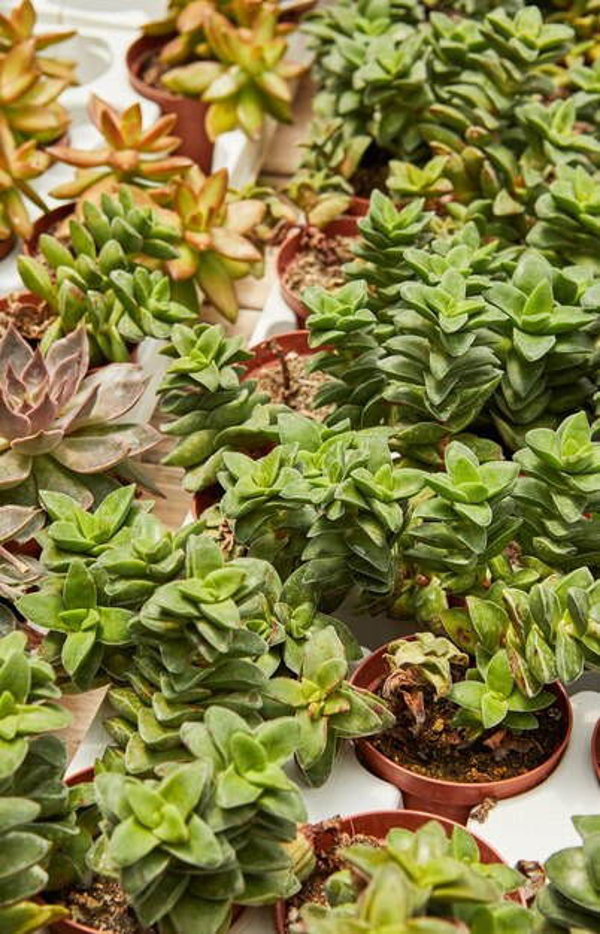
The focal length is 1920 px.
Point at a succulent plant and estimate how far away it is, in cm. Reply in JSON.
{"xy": [105, 285], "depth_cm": 93.2}
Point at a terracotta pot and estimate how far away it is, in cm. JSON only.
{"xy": [406, 822], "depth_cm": 75.2}
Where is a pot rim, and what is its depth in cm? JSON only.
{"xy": [466, 787], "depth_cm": 77.6}
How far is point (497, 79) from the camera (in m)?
1.015
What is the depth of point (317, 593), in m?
0.804
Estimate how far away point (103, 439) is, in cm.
87.1
